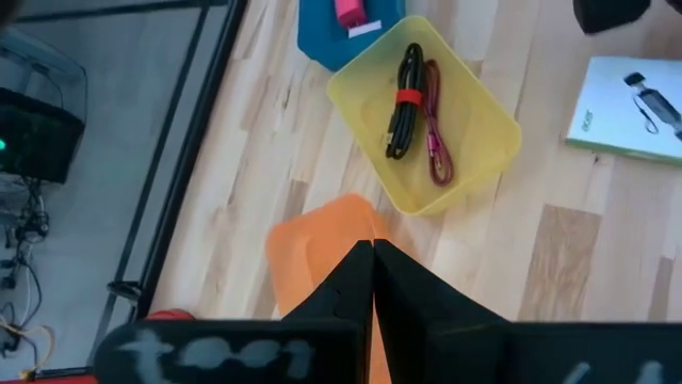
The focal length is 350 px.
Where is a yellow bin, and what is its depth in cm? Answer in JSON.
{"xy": [480, 129], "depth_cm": 36.9}
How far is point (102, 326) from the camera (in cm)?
190.3
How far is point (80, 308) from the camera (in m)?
2.02
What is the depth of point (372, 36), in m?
0.40
